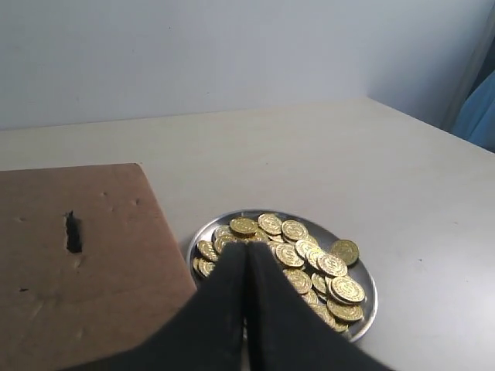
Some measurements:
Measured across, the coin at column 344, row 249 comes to 3.4 cm.
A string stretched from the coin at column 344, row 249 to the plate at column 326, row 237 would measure 3.0 cm.
